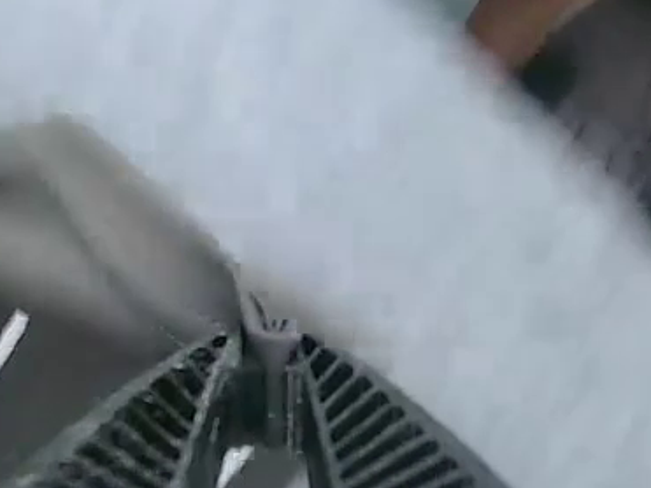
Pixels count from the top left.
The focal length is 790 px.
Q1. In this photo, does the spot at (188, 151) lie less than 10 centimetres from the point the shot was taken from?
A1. No.

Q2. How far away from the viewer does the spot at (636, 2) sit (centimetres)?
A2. I'd say 150.0 centimetres.

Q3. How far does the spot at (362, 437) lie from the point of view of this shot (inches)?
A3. The camera is 4.0 inches from the spot at (362, 437).

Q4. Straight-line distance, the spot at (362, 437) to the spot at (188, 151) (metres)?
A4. About 0.216 metres apart.

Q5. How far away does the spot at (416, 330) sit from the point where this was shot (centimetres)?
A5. Roughly 31.3 centimetres.

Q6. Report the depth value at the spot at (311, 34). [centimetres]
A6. Close to 33.7 centimetres.

